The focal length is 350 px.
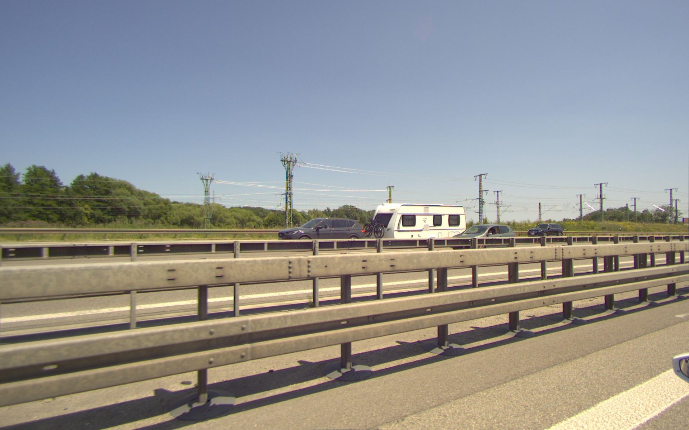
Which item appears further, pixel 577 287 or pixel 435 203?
pixel 435 203

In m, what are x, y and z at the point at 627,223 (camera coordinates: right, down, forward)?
(51.37, 0.97, 64.87)

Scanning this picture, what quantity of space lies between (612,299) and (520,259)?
376 centimetres

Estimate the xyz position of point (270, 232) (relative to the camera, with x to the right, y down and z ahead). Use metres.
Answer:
(-6.76, 1.22, 31.13)

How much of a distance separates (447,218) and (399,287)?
48.9 feet

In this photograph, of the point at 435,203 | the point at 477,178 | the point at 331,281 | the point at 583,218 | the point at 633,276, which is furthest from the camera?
the point at 477,178

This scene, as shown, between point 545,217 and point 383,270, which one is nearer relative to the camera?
point 383,270

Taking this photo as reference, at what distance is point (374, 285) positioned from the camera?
673 centimetres

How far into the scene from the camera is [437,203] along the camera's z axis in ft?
70.7

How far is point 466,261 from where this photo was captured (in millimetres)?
4127

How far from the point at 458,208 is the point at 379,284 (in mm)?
15539

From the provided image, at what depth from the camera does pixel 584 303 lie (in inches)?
259

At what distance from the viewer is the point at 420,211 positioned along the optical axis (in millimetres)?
20817

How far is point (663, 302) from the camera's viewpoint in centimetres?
652

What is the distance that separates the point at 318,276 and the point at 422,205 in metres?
18.3

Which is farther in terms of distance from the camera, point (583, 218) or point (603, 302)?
point (583, 218)

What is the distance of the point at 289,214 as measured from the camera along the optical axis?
173ft

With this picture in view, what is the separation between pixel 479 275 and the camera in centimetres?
1006

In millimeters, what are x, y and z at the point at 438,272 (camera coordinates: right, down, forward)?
(1068, 615, 4120)

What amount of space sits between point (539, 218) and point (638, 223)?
87.4 ft

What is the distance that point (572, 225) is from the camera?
187ft

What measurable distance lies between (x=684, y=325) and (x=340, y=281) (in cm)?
531

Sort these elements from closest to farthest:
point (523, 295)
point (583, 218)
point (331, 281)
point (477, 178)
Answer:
1. point (331, 281)
2. point (523, 295)
3. point (583, 218)
4. point (477, 178)
